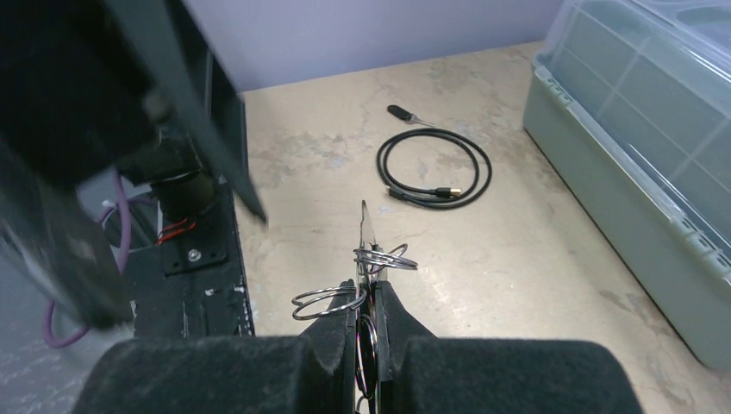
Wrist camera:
Please verify whether the lens is less than 900 millimetres from the point at (x=486, y=110). yes
Depth comparison between the point at (x=577, y=233) and the point at (x=23, y=156): which is farther? point at (x=577, y=233)
distance camera the point at (x=188, y=78)
[millimetres] Just the number. 107
How far back from the lens is the point at (x=583, y=108), in millimetres? Just the number. 435
The point at (x=295, y=168) vs the point at (x=175, y=176): is the first one nearer the camera? no
Distance, the point at (x=188, y=78) to the point at (x=577, y=233), in millimetres? Just the number. 473
what's the real distance the point at (x=23, y=156) to the point at (x=295, y=168)
[millimetres] Just the number. 422
